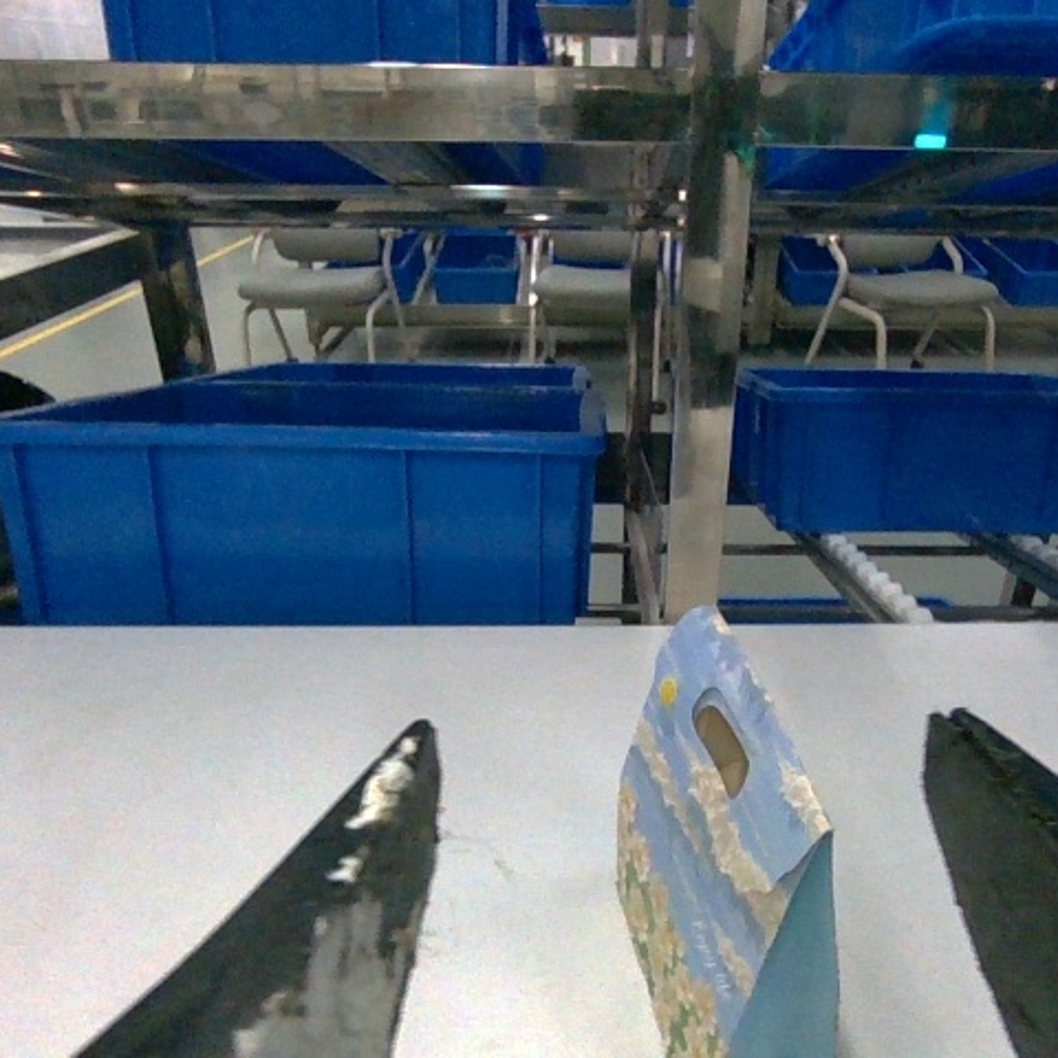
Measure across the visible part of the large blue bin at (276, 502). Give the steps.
Physical size ≈ 44.4 cm
Endpoints: (1, 502), (591, 502)
Size in pixels = 591 - 1 = 590 px
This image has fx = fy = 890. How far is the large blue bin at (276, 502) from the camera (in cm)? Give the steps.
Depth = focal length × physical size / size in pixels = 890 × 44.4 / 590 = 67.0 cm
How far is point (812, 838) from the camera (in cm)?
25.4
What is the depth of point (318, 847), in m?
0.08
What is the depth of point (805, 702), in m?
0.56
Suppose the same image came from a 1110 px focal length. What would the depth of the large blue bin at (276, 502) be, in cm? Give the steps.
Depth = focal length × physical size / size in pixels = 1110 × 44.4 / 590 = 83.5 cm
